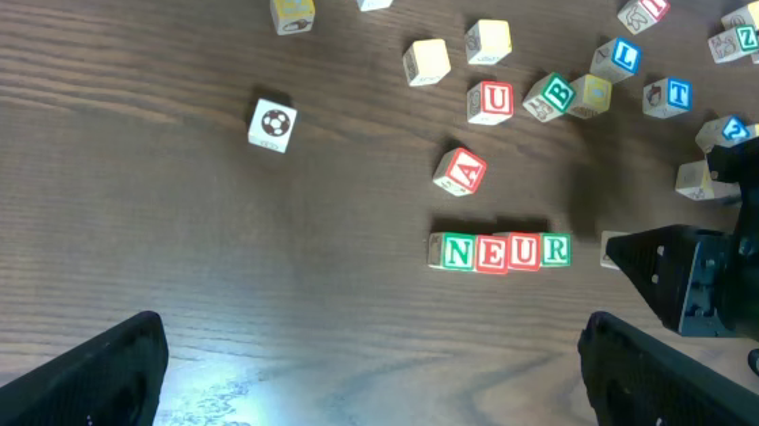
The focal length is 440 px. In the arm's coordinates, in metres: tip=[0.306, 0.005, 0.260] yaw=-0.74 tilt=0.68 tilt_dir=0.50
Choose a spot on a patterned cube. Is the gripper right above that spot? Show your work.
Patterned cube: pixel (492, 94)
Spot straight below the gripper: (281, 282)
Gap right in the picture ≈ 0.172 m
Gap up in the picture ≈ 0.163 m
Picture right, in the arm's axes = (cos(yaw), sin(yaw)) = (cos(-0.74), sin(-0.74)) = (0.738, -0.674)
Picture up, in the arm's axes = (-sin(yaw), cos(yaw)) = (0.674, 0.738)
Move = gap right * picture right + gap up * picture up = 0.172 * (0.738, -0.674) + 0.163 * (0.674, 0.738) = (0.237, 0.004) m
New position = tip + move = (0.306, 0.005) + (0.237, 0.004) = (0.543, 0.009) m
Length of the move = sqrt(0.237^2 + 0.004^2) = 0.237 m
Lined up (within 0.02 m)? 0.237 >= 0.02, so no
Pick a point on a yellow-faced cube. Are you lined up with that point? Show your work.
Yellow-faced cube: pixel (292, 6)
Spot straight below the gripper: (281, 282)
Gap right in the picture ≈ -0.004 m
Gap up in the picture ≈ 0.219 m
Picture right, in the arm's axes = (cos(yaw), sin(yaw)) = (cos(-0.74), sin(-0.74)) = (0.738, -0.674)
Picture up, in the arm's axes = (-sin(yaw), cos(yaw)) = (0.674, 0.738)
Move = gap right * picture right + gap up * picture up = -0.004 * (0.738, -0.674) + 0.219 * (0.674, 0.738) = (0.145, 0.164) m
New position = tip + move = (0.306, 0.005) + (0.145, 0.164) = (0.451, 0.169) m
Length of the move = sqrt(0.145^2 + 0.164^2) = 0.219 m
Lined up (within 0.02 m)? 0.219 >= 0.02, so no
